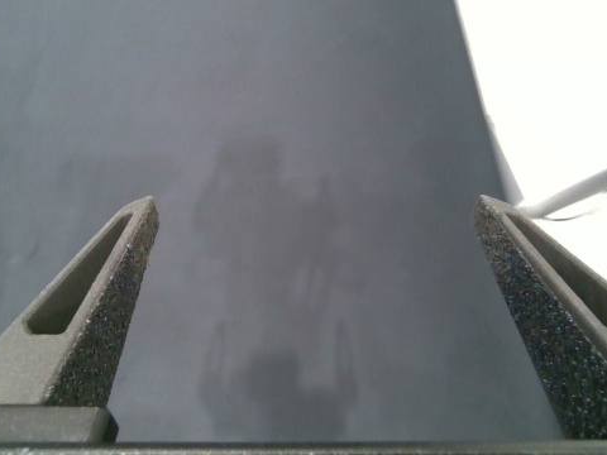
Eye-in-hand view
In camera coordinates, the surface at <468, 401> has a depth of 36.3 centimeters.
For the surface at <90, 426> versus the surface at <90, 133>, closer to the camera is the surface at <90, 426>.
The surface at <325, 283> lies at roughly 37.3 centimeters from the camera.
From the lens, the surface at <576, 290> is about 9.4 centimeters away.
